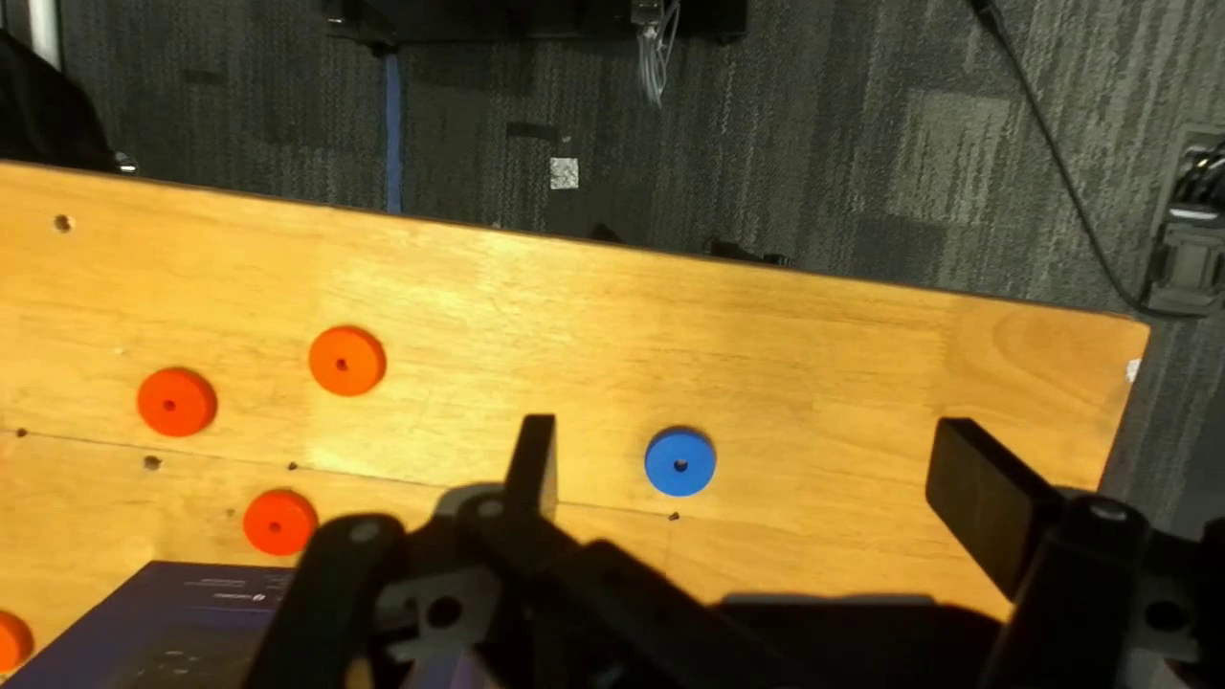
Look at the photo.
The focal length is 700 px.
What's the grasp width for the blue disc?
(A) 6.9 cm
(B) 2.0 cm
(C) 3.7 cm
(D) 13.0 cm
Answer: (C) 3.7 cm
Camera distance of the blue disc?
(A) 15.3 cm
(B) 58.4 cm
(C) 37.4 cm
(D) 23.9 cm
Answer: (C) 37.4 cm
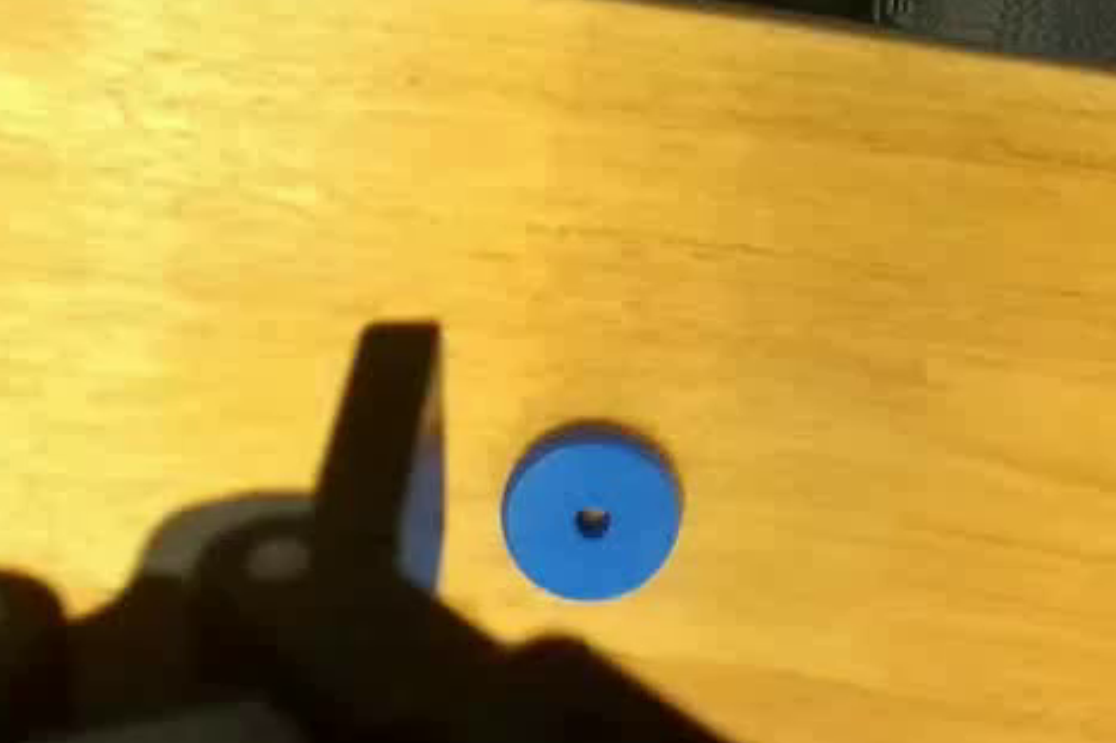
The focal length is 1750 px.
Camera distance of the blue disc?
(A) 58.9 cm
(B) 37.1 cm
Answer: (B) 37.1 cm
